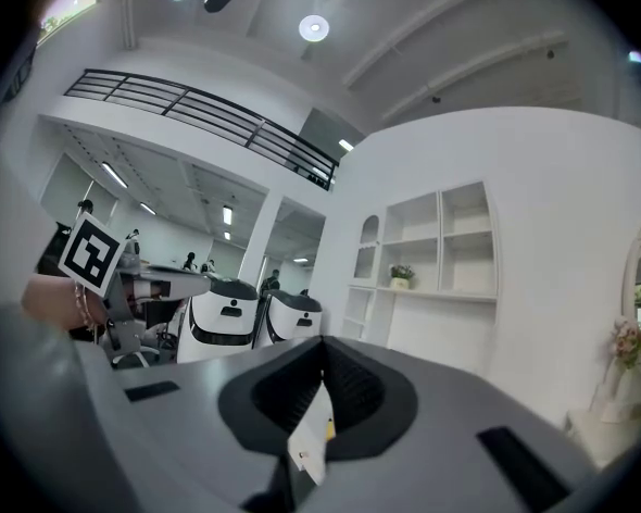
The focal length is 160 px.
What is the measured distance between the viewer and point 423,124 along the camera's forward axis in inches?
53.56

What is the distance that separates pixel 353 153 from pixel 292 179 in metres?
1.193

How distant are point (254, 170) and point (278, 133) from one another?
3.649 feet

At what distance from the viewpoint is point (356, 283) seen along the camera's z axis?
47.50 inches

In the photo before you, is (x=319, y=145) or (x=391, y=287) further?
(x=319, y=145)

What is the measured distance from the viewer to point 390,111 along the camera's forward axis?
11.609 feet

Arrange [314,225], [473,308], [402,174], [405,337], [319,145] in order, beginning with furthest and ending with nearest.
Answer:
1. [319,145]
2. [314,225]
3. [402,174]
4. [405,337]
5. [473,308]

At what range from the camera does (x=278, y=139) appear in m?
2.519

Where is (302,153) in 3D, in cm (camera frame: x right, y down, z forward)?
(-35.0, -195.7, 282.6)

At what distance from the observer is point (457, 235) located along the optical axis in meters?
0.702

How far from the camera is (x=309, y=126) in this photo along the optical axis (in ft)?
11.868

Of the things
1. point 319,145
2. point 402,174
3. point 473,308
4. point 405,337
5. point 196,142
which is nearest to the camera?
point 473,308

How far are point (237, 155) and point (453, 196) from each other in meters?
2.525

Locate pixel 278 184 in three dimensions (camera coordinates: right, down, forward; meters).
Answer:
(-0.612, -1.051, 2.243)

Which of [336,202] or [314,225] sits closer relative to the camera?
[336,202]

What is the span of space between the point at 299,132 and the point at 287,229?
2.207 metres

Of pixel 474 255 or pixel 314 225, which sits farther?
pixel 314 225

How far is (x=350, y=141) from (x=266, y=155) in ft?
9.025

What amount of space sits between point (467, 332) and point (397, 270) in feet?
1.860

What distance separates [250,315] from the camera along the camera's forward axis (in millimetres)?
1293

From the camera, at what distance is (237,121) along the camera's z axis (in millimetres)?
2162

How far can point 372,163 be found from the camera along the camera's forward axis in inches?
77.68

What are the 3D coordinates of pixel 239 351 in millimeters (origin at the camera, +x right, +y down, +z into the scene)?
(-673, 785, 1174)
